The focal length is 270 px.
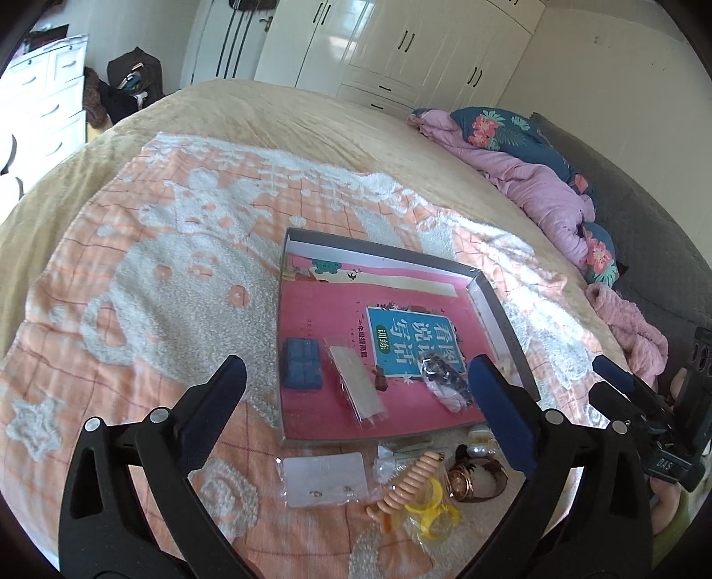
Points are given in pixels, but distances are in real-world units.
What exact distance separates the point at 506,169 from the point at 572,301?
2.659 ft

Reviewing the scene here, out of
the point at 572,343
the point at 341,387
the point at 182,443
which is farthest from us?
the point at 572,343

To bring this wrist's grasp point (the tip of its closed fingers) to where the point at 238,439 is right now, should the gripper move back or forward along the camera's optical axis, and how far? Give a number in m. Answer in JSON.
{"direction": "forward", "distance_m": 0.040}

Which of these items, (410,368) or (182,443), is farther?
(410,368)

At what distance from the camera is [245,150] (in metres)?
0.491

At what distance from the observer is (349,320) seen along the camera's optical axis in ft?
0.953

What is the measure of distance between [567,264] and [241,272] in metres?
1.111

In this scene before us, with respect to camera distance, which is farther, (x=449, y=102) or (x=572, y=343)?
(x=449, y=102)

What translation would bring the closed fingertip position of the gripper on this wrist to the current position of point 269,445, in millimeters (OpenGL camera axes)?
(-66, -90, -48)

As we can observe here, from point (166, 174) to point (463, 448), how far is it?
1.818 ft

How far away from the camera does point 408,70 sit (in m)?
1.958

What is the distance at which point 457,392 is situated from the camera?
24.2cm

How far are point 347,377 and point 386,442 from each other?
0.065 m

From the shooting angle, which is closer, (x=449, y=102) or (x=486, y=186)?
(x=486, y=186)

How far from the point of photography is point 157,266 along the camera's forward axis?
24.2cm

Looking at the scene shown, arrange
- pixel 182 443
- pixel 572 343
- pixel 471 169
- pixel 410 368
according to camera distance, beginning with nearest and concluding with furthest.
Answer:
1. pixel 182 443
2. pixel 410 368
3. pixel 572 343
4. pixel 471 169

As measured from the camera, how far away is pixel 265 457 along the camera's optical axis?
6.69 inches

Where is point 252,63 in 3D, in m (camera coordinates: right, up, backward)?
(-1.121, 2.379, -2.093)

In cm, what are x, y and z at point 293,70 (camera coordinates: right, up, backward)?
(-55.7, 191.4, -185.9)

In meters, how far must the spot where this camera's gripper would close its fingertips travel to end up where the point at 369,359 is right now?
0.143

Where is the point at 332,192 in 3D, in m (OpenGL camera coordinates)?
(-0.042, 0.165, -0.473)

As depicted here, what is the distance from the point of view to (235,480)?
146mm

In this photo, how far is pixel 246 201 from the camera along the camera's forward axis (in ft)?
1.216

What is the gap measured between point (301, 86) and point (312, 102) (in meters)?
1.365

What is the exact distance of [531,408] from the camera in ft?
0.226

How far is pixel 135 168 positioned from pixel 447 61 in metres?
2.778

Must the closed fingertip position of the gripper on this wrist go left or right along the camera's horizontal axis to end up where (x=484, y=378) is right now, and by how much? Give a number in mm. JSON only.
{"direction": "right", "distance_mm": 51}
